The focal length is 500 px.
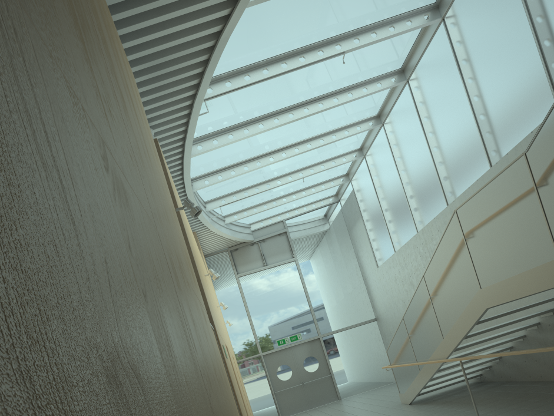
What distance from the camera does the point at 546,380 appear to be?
747cm

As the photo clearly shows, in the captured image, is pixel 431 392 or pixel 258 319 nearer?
pixel 431 392

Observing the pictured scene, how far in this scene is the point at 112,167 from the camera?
1262 mm

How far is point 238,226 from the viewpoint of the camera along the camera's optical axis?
15844mm

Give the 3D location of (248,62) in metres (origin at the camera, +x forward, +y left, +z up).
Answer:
(8.32, 0.42, 2.04)

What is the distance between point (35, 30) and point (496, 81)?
788cm

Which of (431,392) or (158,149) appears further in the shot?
(431,392)

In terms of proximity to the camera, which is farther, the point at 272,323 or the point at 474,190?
the point at 272,323

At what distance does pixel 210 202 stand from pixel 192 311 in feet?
35.7

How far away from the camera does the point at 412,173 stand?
1112cm

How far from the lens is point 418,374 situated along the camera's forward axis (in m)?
8.54

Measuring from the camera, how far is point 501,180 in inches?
207

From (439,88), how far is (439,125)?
0.60m

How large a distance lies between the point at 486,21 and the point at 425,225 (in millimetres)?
4191

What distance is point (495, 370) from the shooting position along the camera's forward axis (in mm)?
8984

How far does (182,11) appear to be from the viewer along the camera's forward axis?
6013 mm

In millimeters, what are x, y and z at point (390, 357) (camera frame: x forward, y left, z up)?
(10043, -2384, -3032)

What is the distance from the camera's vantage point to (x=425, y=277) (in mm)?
7518

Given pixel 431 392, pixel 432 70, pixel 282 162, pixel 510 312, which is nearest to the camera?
pixel 510 312

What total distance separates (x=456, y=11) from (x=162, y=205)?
7239 millimetres

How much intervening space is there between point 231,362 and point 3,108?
756 cm

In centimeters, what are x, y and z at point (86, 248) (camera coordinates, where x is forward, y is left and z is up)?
(70, 26, -5)

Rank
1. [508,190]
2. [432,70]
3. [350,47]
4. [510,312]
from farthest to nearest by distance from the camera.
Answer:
[432,70]
[350,47]
[510,312]
[508,190]
